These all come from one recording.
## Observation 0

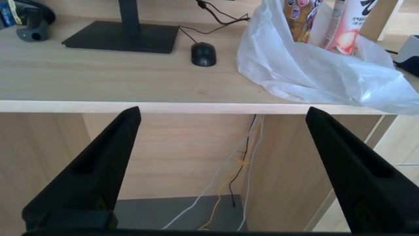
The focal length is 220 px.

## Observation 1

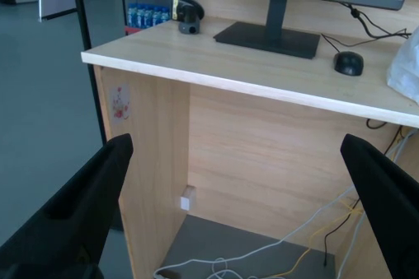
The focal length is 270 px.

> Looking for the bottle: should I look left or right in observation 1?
left
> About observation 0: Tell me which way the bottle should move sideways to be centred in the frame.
left
